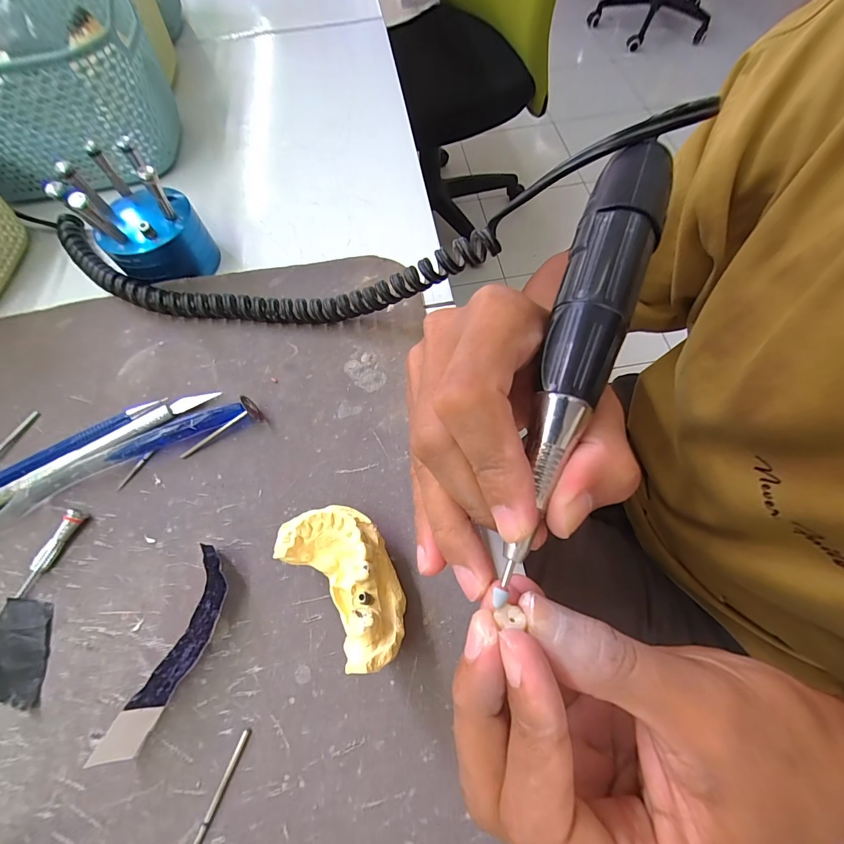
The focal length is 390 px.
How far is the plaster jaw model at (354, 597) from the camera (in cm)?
16.4
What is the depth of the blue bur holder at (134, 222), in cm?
23.7
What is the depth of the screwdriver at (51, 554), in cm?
18.5
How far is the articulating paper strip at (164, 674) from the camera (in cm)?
16.1
